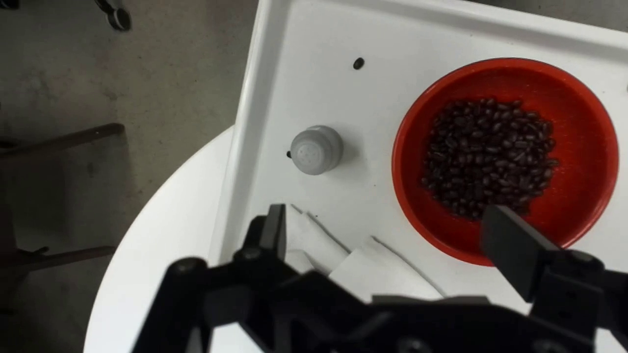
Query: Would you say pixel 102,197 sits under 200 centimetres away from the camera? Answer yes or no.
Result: Yes
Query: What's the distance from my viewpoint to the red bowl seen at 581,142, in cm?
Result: 28.8
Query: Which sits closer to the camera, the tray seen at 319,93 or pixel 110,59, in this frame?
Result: tray seen at 319,93
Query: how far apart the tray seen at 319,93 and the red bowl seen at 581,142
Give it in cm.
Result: 22.3
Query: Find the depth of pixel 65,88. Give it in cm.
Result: 124.1
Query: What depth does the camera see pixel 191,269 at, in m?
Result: 0.104
